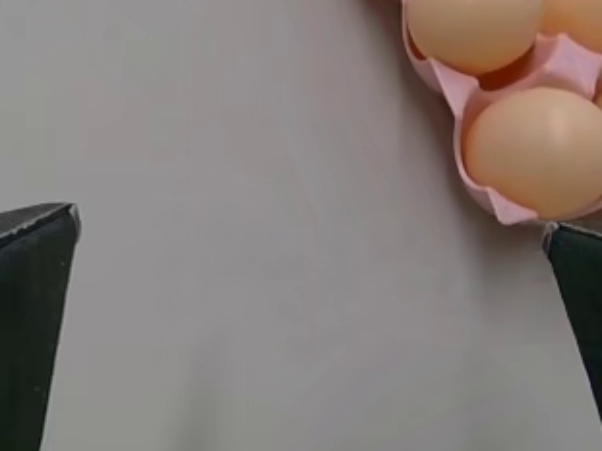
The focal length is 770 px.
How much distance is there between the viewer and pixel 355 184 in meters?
0.24

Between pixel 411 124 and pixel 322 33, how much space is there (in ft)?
0.16

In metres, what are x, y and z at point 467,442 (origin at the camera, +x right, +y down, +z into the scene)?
(0.043, 0.056, 0.205)

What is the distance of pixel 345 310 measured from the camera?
8.64 inches

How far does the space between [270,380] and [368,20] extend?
0.479 feet

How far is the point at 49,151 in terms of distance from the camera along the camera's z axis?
0.746ft

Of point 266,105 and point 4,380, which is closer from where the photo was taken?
point 4,380

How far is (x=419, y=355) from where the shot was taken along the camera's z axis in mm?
217

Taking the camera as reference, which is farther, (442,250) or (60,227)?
(442,250)

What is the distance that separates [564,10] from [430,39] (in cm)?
4.9

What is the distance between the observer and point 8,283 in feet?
0.24

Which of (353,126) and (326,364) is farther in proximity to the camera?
(353,126)

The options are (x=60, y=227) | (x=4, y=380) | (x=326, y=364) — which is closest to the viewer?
(x=4, y=380)

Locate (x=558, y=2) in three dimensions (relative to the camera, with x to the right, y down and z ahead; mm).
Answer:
(84, -73, 250)

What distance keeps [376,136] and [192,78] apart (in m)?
0.06

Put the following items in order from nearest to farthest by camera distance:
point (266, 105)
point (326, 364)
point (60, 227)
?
point (60, 227)
point (326, 364)
point (266, 105)

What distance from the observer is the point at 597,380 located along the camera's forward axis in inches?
3.74

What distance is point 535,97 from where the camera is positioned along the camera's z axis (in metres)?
0.22

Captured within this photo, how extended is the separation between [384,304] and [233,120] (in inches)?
3.02

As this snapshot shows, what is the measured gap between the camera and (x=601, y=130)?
0.22 m

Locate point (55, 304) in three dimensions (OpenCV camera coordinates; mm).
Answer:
(-30, 10, 93)

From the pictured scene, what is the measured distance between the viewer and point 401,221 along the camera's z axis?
0.24 m

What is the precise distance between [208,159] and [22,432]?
0.17 m
